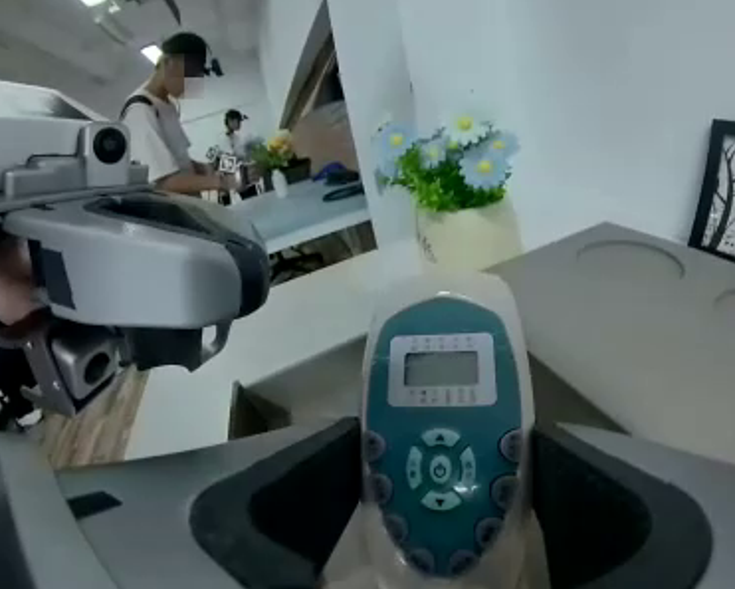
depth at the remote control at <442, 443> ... 8.4 centimeters
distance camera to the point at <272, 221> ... 108.9 centimeters
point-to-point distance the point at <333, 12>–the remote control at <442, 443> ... 85.1 centimeters
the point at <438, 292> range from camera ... 10.2 centimeters
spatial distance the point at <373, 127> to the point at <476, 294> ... 57.3 centimeters
